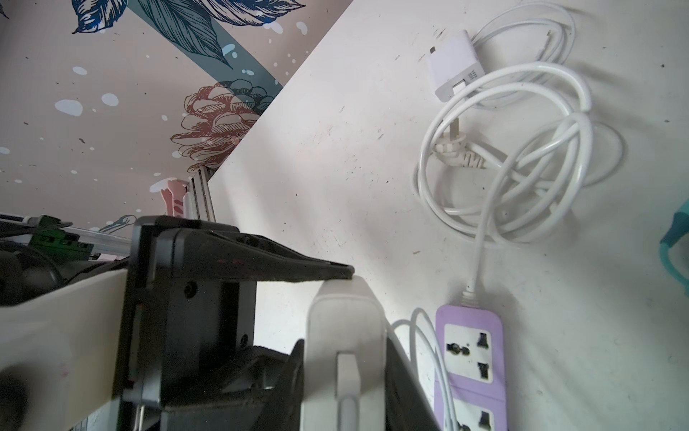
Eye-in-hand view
need distance point [620, 99] to point [176, 190]
(A) 75 centimetres
(B) 135 centimetres
(C) 242 centimetres
Answer: (A)
What distance separates point [335, 225] from the camera?
(A) 33 centimetres
(B) 18 centimetres
Answer: (A)
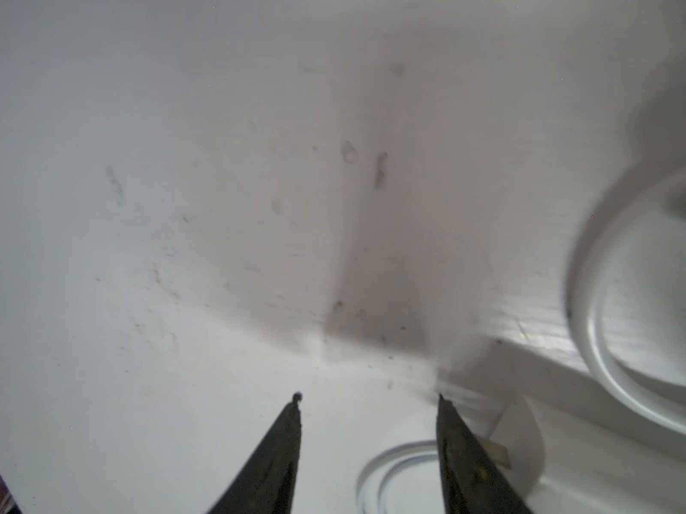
need distance point [543, 330] to point [271, 84]
(A) 2 centimetres
(B) 3 centimetres
(C) 10 centimetres
(D) 6 centimetres
Answer: (C)
What distance separates point [271, 84] from the camera?
(A) 12 centimetres
(B) 17 centimetres
(C) 25 centimetres
(D) 8 centimetres
Answer: (D)
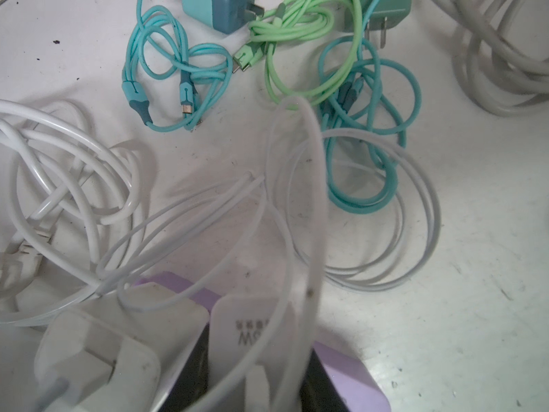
need distance point [149, 141] to point [302, 126]
(A) 8 centimetres
(B) 19 centimetres
(C) 12 centimetres
Answer: (C)
What distance separates point [149, 141] from the camera?
(A) 57 centimetres
(B) 18 centimetres
(C) 26 centimetres
(D) 39 centimetres
Answer: (B)
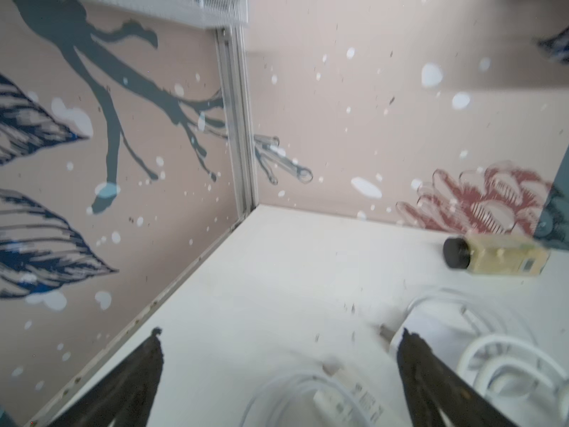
need distance point [410, 116] to point [290, 134]
(A) 47 centimetres
(B) 11 centimetres
(C) 22 centimetres
(D) 97 centimetres
Answer: (C)
What distance separates point [487, 252] from the camera?
(A) 19 centimetres
(B) 33 centimetres
Answer: (B)
